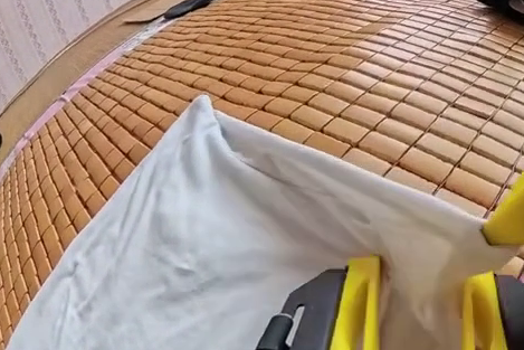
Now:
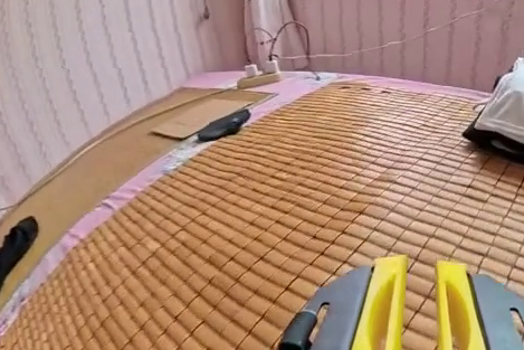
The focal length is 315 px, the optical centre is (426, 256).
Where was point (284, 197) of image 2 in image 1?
[238, 54]
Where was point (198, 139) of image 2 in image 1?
[165, 18]
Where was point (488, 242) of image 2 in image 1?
[496, 104]
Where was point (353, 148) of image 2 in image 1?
[335, 5]
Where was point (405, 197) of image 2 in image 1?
[388, 48]
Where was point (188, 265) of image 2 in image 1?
[111, 138]
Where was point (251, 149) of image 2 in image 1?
[217, 16]
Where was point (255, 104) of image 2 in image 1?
out of view
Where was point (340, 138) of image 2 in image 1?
out of view
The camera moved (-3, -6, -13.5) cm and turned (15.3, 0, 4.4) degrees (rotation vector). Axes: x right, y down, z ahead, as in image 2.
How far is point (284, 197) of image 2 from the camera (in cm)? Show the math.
Same point in image 1: (238, 54)
Lens distortion: too large to triangulate
Depth by eye ≈ 56.7 cm
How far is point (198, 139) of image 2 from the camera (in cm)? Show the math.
Same point in image 1: (165, 18)
Lens distortion: too large to triangulate
Depth by eye ≈ 78.9 cm
